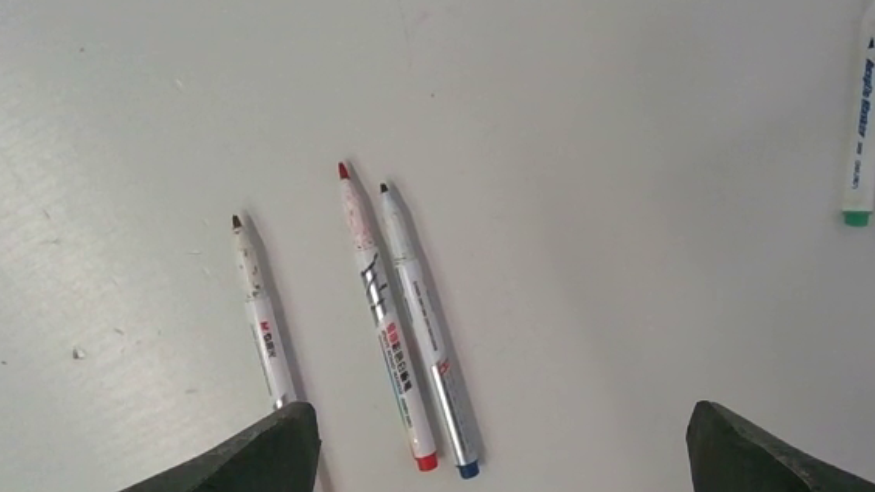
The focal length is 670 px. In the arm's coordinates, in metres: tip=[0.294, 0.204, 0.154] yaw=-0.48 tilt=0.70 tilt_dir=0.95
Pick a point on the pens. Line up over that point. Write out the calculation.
Pens: pixel (382, 323)
Where the gripper would land: (463, 311)
Offset right in the image ~ -0.034 m
Offset up in the image ~ -0.003 m
Image right, in the arm's axes = (cos(yaw), sin(yaw)) = (cos(-0.48), sin(-0.48)) = (0.887, -0.462)
Image up, in the arm's axes = (-sin(yaw), cos(yaw)) = (0.462, 0.887)
Move = offset right * image right + offset up * image up = -0.034 * (0.887, -0.462) + (-0.003) * (0.462, 0.887) = (-0.032, 0.013) m
New position = tip + move = (0.294, 0.204) + (-0.032, 0.013) = (0.262, 0.217) m
Distance to move = sqrt((-0.032)**2 + 0.013**2) = 0.035 m
Already lined up (within 0.02 m)? 0.035 >= 0.02, so no
